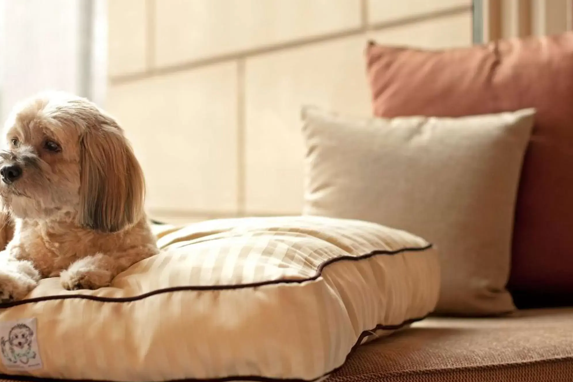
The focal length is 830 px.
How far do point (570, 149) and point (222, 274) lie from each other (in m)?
1.14

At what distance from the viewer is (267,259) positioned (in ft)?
4.12

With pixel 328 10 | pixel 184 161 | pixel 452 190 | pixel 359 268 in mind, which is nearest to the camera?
pixel 359 268

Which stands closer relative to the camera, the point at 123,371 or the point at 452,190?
the point at 123,371

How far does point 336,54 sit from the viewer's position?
2717mm

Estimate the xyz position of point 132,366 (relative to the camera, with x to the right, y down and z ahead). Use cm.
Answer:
(-22, 25, 115)

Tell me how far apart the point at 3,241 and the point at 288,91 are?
138 centimetres

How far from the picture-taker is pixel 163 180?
3.51 metres

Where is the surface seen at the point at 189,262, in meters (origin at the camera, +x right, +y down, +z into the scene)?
(-0.15, 0.11, 1.25)

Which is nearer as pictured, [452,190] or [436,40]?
[452,190]

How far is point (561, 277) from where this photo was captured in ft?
6.58

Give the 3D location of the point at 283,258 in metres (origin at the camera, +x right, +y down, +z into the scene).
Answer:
(-0.01, 0.10, 1.27)

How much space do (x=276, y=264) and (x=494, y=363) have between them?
16.9 inches

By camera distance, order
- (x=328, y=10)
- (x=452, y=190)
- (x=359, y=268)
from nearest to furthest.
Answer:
(x=359, y=268) → (x=452, y=190) → (x=328, y=10)

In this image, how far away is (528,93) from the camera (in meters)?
2.06

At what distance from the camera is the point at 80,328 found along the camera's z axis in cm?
119

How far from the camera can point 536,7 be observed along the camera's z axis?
231 centimetres

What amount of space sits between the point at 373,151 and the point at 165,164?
165 cm

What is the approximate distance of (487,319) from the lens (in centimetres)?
186

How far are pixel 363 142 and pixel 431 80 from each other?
287 mm

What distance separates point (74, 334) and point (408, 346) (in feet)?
1.90

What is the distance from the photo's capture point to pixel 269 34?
298 centimetres
